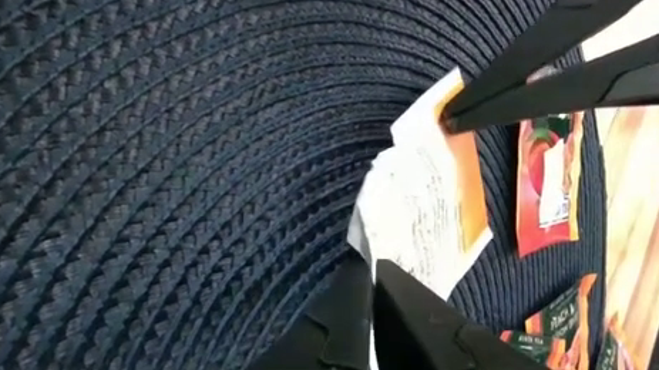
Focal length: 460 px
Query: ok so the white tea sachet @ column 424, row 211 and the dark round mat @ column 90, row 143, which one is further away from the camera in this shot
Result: The white tea sachet.
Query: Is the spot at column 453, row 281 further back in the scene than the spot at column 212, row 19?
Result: Yes.
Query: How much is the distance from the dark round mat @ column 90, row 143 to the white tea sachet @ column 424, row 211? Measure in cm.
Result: Around 8.5 cm.
